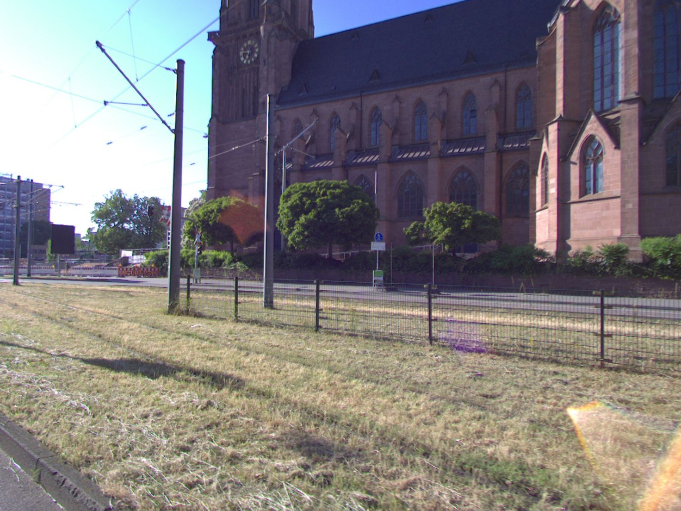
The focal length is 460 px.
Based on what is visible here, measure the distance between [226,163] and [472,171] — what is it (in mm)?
33115

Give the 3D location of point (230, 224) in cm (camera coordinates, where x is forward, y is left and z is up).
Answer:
(4049, 990, 266)

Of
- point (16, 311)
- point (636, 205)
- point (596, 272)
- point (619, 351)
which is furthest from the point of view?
point (636, 205)

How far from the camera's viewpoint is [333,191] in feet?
118

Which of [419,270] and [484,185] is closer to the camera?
[419,270]

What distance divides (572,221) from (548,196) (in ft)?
12.9

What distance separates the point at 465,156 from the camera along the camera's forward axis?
44658 millimetres

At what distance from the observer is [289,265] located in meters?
38.6

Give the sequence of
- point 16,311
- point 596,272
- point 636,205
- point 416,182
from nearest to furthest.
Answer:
point 16,311, point 596,272, point 636,205, point 416,182

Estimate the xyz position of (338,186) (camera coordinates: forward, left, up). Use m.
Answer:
(37.08, 0.20, 5.33)

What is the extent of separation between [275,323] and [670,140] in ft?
98.0

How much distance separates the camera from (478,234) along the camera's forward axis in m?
29.7

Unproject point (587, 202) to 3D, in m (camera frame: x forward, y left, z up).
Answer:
(32.65, -16.32, 3.42)

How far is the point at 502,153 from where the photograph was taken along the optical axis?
43.5 metres

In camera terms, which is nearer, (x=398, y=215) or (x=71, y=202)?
(x=71, y=202)

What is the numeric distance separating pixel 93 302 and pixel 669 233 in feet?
104

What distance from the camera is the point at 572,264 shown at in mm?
27231

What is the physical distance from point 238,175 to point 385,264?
113 feet

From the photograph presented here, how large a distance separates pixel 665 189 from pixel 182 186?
29.1 metres

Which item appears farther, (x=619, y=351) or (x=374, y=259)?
(x=374, y=259)

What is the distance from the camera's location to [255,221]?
41.7 metres

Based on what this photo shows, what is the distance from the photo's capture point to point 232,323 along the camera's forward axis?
35.8 ft

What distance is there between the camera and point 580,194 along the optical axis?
33152mm
